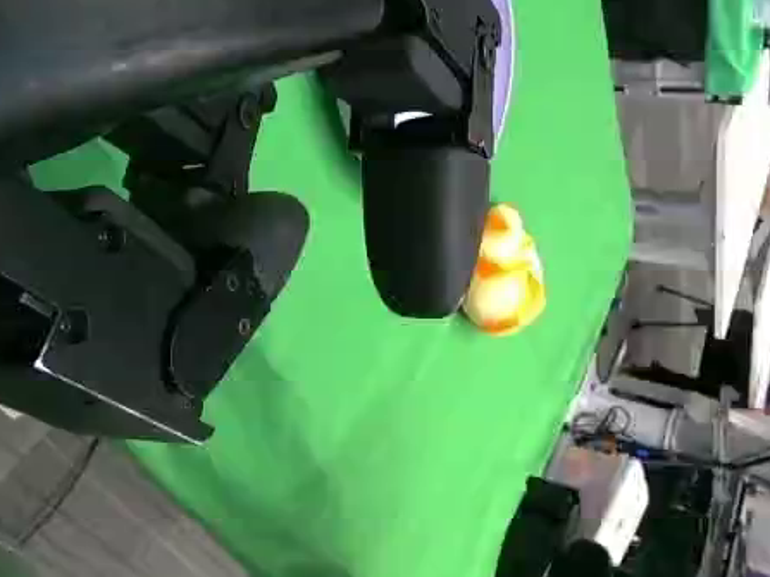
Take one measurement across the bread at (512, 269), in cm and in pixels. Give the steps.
Physical size ~ 8.9 cm
Endpoints: (495, 335), (524, 227)
Apparent size = sqrt((524 - 495)**2 + (335 - 227)**2) = 112 px
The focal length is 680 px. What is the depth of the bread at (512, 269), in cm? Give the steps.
Distance = focal length * physical size / apparent size = 680 * 8.9 / 112 = 54.0 cm
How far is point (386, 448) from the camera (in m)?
0.464
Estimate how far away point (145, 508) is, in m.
1.147
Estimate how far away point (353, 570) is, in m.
0.439
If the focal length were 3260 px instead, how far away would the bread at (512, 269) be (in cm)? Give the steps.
Distance = focal length * physical size / apparent size = 3260 * 8.9 / 112 = 259.1 cm
